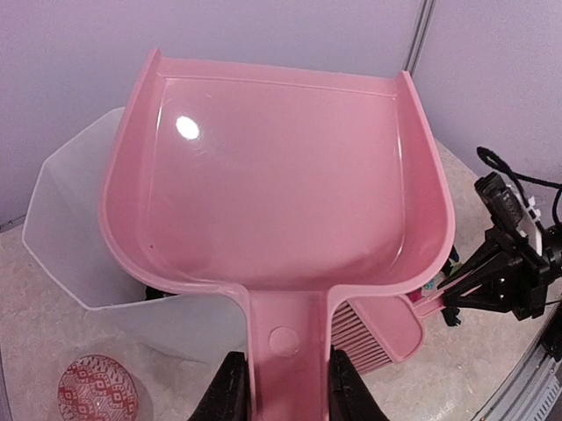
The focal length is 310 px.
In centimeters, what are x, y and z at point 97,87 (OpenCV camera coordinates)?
(-33.1, -22.3, 46.0)

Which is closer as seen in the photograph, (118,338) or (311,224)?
(311,224)

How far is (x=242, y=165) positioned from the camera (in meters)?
0.140

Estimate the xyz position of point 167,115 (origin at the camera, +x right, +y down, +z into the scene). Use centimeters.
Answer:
(-5.7, -4.8, 14.3)

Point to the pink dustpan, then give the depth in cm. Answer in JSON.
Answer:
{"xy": [282, 201], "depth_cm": 13.8}

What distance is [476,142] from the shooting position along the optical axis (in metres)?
0.738

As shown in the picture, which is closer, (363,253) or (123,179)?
(123,179)

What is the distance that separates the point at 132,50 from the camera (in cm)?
45.0

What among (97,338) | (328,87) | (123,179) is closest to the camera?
(123,179)

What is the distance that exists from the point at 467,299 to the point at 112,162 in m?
0.306

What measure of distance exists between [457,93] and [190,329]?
2.862ft

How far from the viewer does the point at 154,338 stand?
0.686 feet

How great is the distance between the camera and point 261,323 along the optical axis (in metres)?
0.084

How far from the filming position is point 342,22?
621mm

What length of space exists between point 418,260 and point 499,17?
79.4 centimetres

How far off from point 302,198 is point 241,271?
1.64 inches

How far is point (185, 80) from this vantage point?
0.150 metres

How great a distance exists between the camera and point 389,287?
93mm
